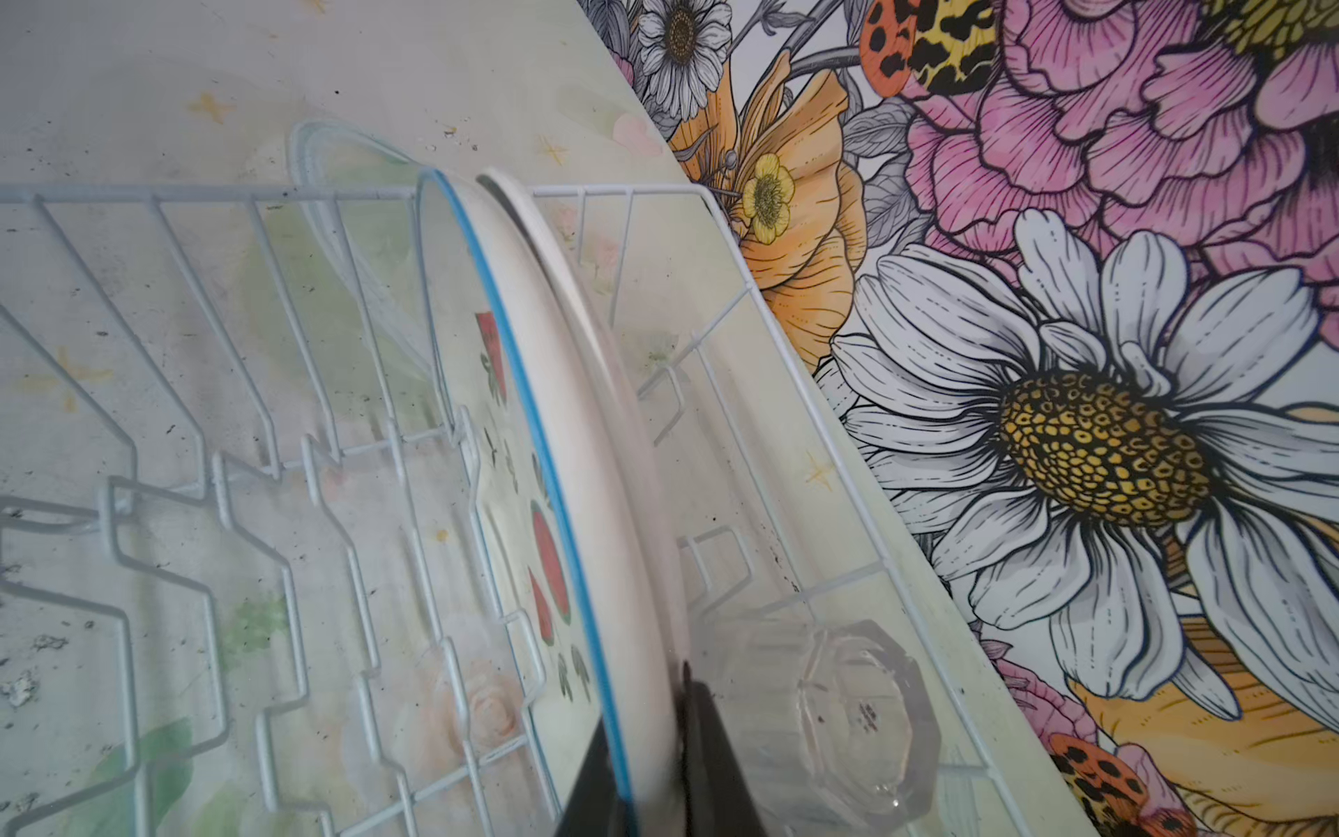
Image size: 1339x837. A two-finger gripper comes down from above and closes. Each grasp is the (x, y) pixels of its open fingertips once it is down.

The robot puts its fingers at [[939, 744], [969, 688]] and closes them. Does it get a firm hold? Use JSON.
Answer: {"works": true}

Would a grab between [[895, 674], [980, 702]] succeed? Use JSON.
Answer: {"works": true}

